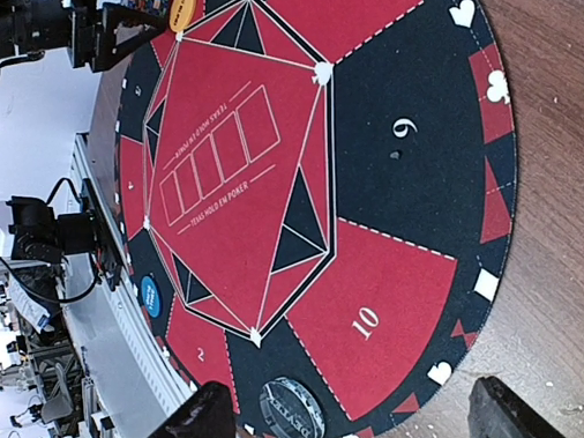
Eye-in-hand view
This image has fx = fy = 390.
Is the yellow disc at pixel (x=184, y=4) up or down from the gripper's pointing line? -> up
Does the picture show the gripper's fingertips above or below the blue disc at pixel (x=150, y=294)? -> below
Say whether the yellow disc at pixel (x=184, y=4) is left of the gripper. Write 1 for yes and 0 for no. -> 1
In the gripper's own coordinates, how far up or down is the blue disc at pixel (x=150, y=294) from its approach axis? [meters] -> down 0.183
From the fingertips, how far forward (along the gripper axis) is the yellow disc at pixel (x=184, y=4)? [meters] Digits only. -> 0.318
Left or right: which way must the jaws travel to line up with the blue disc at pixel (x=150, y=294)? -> left
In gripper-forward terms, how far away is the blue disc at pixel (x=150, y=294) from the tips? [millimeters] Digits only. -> 264
